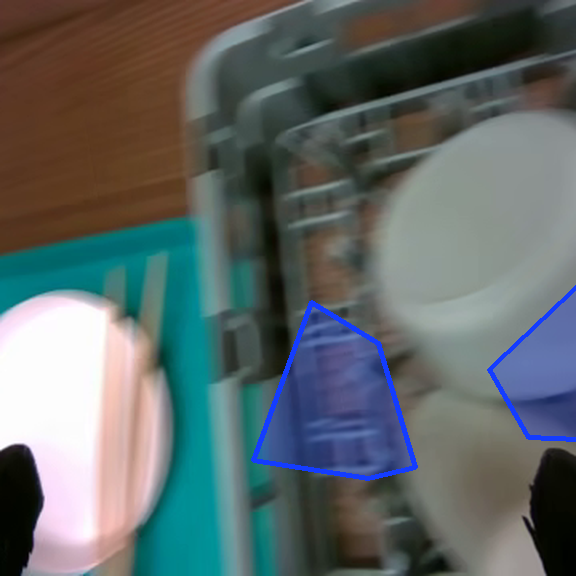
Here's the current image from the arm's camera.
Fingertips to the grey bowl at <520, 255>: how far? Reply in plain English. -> I estimate 11.4 cm.
